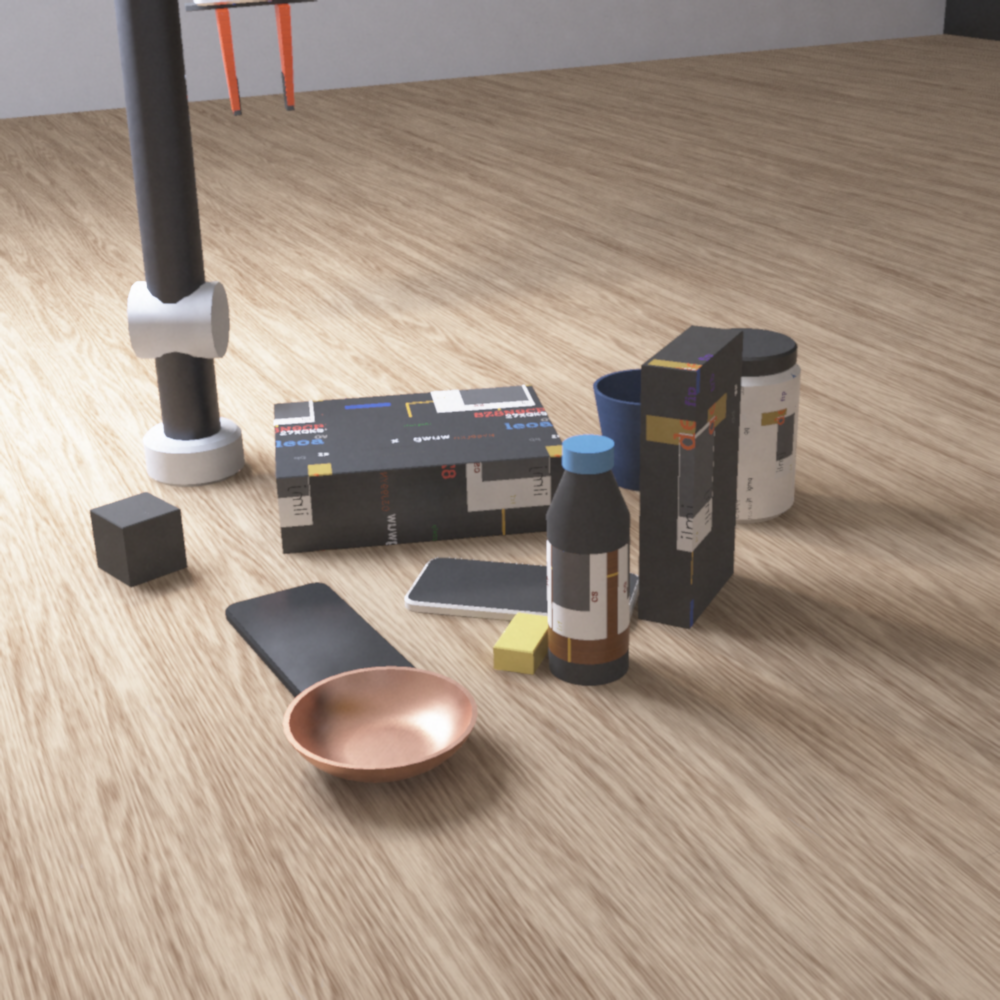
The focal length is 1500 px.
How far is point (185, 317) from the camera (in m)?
1.161
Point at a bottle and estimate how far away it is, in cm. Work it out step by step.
Pixel: (588, 567)
Endpoints: (588, 435), (588, 685)
Apparent size = 685 − 435 = 250 px
Real size ≈ 15.2 cm
Depth = focal length × real size ÷ apparent size = 1500 × 15.2 ÷ 250 = 91.2 cm
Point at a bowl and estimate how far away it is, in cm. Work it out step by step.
Pixel: (380, 723)
Endpoints: (283, 725), (474, 725)
Apparent size = 474 − 283 = 191 px
Real size ≈ 10.5 cm
Depth = focal length × real size ÷ apparent size = 1500 × 10.5 ÷ 191 = 82.5 cm
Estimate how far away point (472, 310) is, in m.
1.662
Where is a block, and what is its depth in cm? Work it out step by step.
Pixel: (522, 644)
Endpoints: (499, 639), (548, 646)
Apparent size = √((548 − 499)² + (646 − 639)²) = 49 px
Real size ≈ 3.1 cm
Depth = focal length × real size ÷ apparent size = 1500 × 3.1 ÷ 49 = 94.9 cm
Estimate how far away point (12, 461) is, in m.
1.272
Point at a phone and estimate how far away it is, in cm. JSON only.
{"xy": [310, 635], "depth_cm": 95.4}
